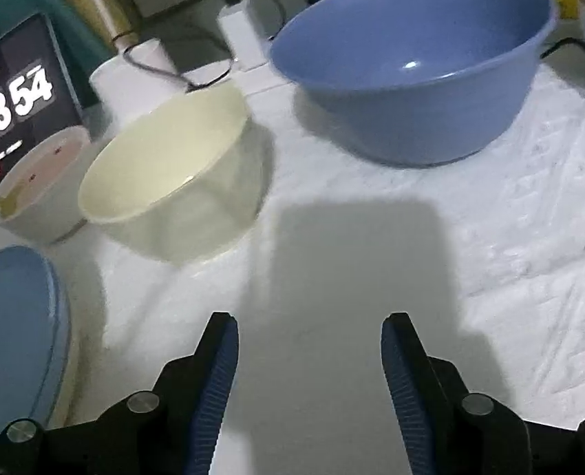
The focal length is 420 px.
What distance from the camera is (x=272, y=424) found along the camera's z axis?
17.3cm

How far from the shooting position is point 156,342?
0.23 meters

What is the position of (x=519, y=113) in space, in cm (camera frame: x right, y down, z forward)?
(14.7, -7.9, 23.8)

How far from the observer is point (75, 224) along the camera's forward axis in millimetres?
327

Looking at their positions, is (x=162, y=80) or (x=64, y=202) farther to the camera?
(x=162, y=80)

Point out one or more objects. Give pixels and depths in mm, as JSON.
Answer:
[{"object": "cream bowl", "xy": [171, 175], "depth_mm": 298}]

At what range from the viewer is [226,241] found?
24.7cm

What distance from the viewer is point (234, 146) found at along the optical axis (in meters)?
0.21

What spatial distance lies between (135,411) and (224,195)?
153 millimetres

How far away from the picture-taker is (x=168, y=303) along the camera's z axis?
0.24 meters

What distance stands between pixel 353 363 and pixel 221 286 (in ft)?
0.31

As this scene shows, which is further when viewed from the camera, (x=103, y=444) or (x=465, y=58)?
(x=465, y=58)

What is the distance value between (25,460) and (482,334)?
16.7cm

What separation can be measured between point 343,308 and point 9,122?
46.4 centimetres

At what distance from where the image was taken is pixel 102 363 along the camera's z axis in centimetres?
23.1

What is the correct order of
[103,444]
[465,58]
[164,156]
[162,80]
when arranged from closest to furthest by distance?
1. [103,444]
2. [465,58]
3. [164,156]
4. [162,80]

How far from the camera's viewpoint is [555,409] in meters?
0.13

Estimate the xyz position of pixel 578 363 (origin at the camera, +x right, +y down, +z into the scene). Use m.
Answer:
(0.113, 0.053, 0.137)
